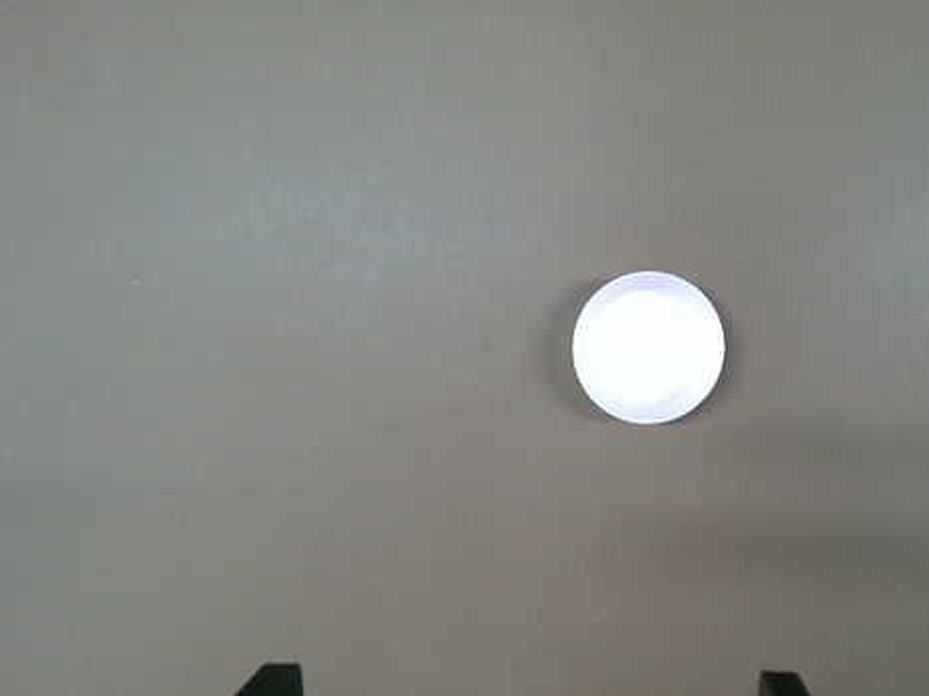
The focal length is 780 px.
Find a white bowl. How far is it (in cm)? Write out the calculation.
Pixel: (646, 334)
Endpoints: (573, 348), (724, 348)
Span in pixels = 724 - 573 = 151 px
Physical span ≈ 12.4 cm
Depth = focal length · physical span / span in pixels = 780 · 12.4 / 151 = 64.1 cm
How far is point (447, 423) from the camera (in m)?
0.67
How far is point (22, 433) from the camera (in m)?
0.68
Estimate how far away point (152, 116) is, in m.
0.64
